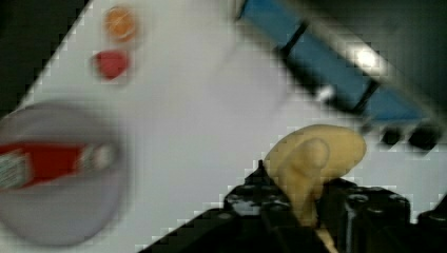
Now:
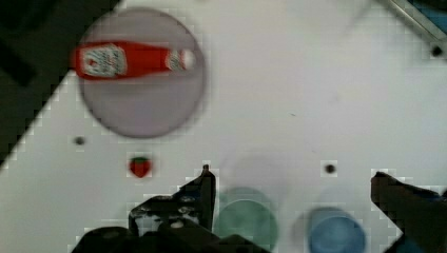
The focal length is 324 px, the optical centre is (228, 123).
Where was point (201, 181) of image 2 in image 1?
on the gripper
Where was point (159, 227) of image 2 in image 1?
on the gripper
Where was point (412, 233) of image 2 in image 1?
on the gripper
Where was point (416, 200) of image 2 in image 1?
on the gripper
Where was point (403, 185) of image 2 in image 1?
on the gripper
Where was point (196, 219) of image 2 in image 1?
on the gripper
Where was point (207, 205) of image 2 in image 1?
on the gripper
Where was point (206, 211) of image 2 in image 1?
on the gripper
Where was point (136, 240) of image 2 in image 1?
on the gripper
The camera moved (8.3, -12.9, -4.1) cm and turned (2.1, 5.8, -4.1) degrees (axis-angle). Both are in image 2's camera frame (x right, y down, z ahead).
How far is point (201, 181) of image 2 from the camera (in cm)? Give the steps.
Same point in image 1: it moves with the camera, so can't triangulate
Estimated depth ≈ 14.0 cm
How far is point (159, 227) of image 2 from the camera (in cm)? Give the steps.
Same point in image 1: it moves with the camera, so can't triangulate
Estimated depth ≈ 10.6 cm
